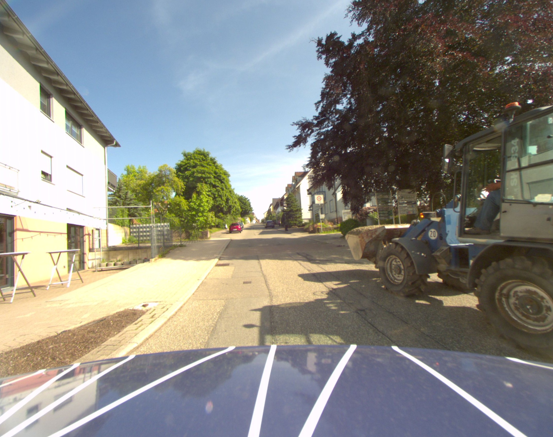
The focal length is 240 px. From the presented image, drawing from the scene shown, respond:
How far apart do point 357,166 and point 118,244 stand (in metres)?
18.2

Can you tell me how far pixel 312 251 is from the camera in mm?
12018

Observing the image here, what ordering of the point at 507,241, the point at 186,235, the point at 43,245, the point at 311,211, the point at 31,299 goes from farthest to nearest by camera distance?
the point at 311,211 → the point at 186,235 → the point at 43,245 → the point at 31,299 → the point at 507,241

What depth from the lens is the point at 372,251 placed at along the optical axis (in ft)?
17.1

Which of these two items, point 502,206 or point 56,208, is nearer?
point 502,206

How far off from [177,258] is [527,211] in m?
11.5

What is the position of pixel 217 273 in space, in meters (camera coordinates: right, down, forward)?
(-1.96, 1.83, 7.68)

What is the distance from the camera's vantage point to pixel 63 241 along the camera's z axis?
10843mm

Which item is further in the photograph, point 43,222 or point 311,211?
point 311,211

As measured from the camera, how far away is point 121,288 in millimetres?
6073

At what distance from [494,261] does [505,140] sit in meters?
1.55

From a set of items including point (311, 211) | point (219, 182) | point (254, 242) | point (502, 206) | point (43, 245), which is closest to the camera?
point (502, 206)

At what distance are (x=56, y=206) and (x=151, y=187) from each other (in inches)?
629

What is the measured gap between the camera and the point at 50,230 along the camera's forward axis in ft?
32.6

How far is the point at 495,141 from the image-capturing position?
10.1 ft

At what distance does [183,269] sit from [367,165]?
9.26 m

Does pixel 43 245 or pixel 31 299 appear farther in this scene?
pixel 43 245

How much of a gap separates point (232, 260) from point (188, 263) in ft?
6.06

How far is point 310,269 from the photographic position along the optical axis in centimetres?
786

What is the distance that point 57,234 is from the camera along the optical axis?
10.4 meters

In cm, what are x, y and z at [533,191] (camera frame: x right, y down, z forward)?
(265, -28, 248)

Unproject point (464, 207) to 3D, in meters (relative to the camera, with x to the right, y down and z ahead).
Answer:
(3.19, -0.18, 4.07)

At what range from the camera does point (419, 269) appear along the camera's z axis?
3.89 meters
